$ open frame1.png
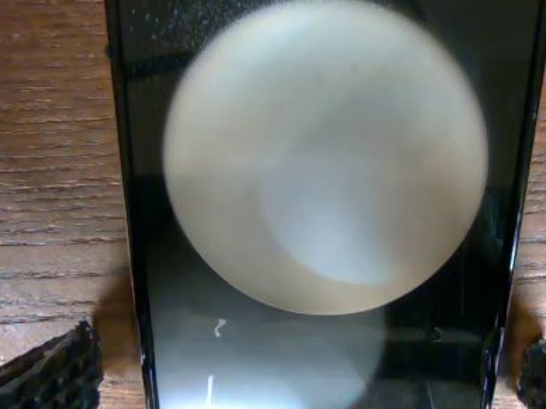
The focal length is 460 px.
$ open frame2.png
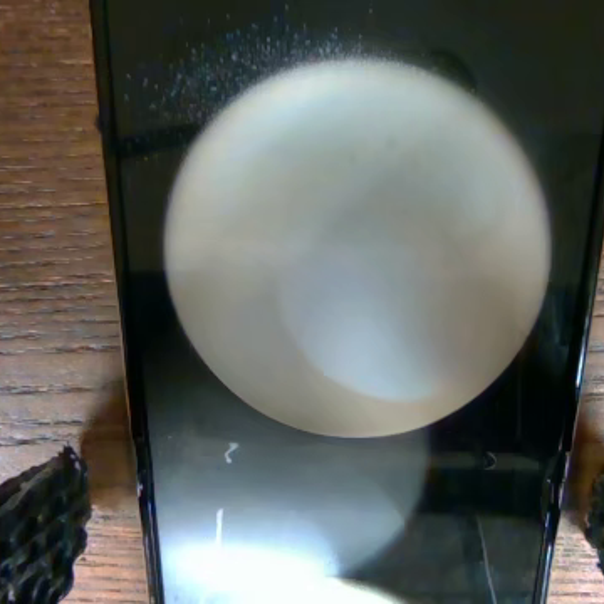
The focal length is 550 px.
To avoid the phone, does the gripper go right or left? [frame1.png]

left

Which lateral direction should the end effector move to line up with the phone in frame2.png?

right

